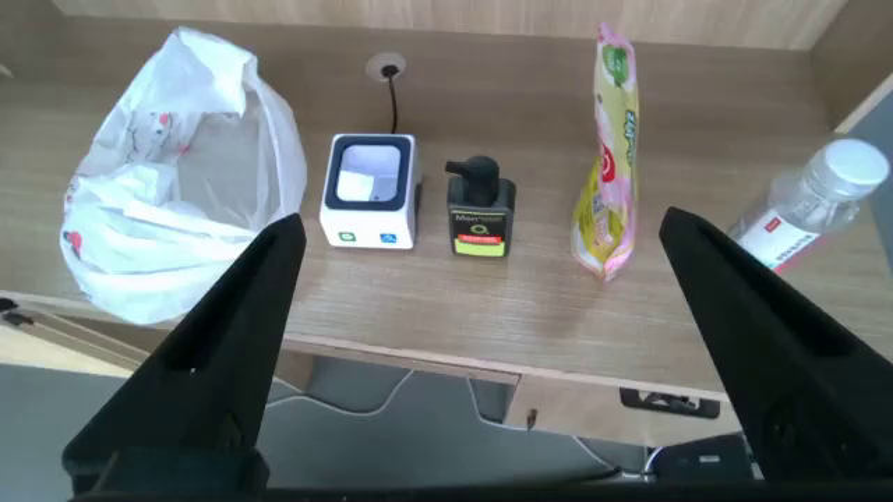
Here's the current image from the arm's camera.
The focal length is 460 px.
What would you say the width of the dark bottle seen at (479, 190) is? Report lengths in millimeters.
roughly 60 millimeters
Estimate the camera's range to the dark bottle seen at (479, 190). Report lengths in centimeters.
40.0 centimeters from the camera.
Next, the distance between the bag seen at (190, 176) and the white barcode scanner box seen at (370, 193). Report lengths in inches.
Straight line: 10.4 inches.
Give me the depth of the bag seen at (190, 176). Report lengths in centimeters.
It's 57.4 centimeters away.
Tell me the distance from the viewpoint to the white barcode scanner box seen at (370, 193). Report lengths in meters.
The camera is 0.477 meters from the white barcode scanner box seen at (370, 193).
